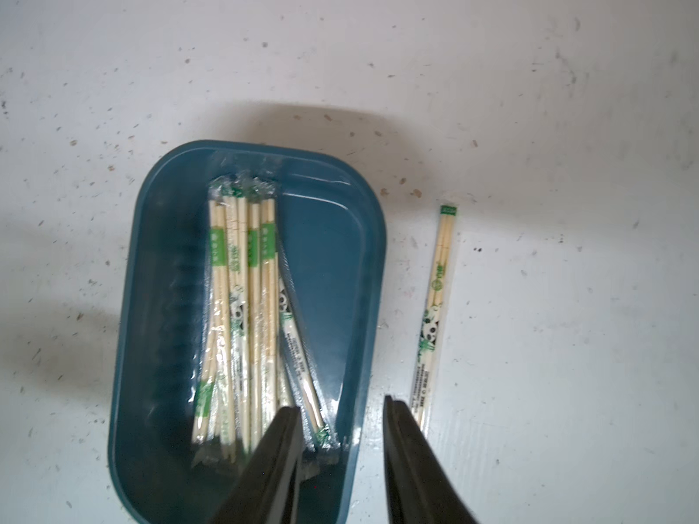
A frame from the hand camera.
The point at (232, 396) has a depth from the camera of 23.9 cm.
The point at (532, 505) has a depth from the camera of 23.1 cm.
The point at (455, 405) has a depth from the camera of 23.4 cm.
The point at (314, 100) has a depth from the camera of 23.6 cm.
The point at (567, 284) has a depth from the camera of 22.6 cm.
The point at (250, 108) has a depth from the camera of 24.0 cm.
